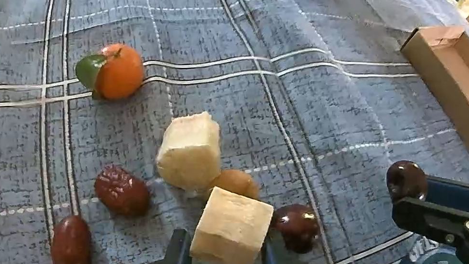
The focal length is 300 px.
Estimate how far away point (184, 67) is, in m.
0.198
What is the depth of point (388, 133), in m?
0.217
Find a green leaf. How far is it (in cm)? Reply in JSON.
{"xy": [88, 71], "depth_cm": 15.1}
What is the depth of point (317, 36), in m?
0.250
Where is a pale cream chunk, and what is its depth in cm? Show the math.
Location: (231, 234)
Endpoints: (199, 219), (263, 242)
Size in the image = √((263 − 199)² + (242 − 219)²) = 68 px
Physical size ≈ 2.6 cm
Distance = focal length × physical size / size in the image = 300 × 2.6 / 68 = 11.5 cm
